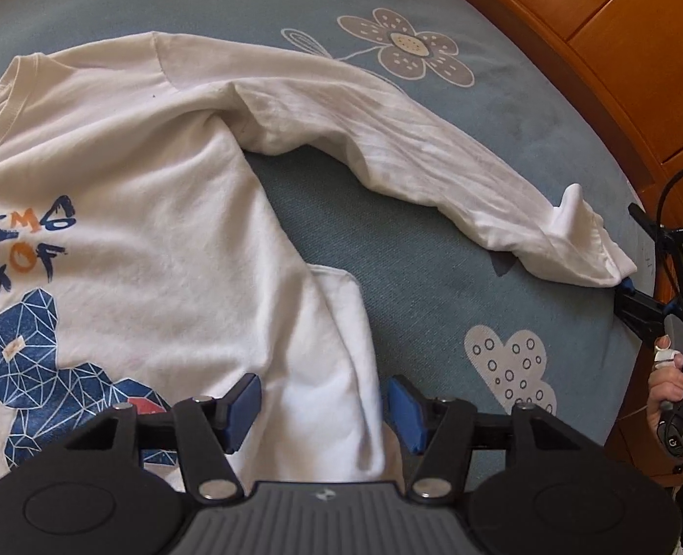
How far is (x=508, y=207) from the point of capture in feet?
0.819

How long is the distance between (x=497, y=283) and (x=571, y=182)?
0.229m

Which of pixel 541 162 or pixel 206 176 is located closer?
pixel 206 176

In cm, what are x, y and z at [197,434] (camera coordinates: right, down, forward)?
(-3.5, 3.8, 7.7)

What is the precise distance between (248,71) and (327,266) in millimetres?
161

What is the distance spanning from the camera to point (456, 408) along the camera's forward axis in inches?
3.71

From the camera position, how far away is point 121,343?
0.485 ft

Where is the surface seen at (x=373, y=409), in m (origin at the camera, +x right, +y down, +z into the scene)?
(0.014, 0.057, 0.150)

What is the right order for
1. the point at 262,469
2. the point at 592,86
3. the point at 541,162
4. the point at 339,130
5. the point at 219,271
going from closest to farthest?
the point at 262,469, the point at 219,271, the point at 339,130, the point at 541,162, the point at 592,86

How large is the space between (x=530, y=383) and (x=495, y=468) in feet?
0.238

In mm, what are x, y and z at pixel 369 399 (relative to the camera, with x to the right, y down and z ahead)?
(13, 53, 152)

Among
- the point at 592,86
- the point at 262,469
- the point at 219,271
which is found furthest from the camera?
the point at 592,86

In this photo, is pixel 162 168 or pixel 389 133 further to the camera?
pixel 389 133

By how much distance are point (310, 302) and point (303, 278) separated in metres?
0.013

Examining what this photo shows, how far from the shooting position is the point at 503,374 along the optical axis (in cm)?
22.6

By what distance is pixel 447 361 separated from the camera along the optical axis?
8.33 inches

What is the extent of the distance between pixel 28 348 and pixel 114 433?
0.103 m

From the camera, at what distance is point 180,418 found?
84mm

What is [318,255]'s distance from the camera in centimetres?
20.3

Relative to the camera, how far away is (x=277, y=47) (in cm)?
26.6

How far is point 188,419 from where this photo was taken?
0.084 metres

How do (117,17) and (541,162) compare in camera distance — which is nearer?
(117,17)

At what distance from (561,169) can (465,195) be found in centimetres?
22.2
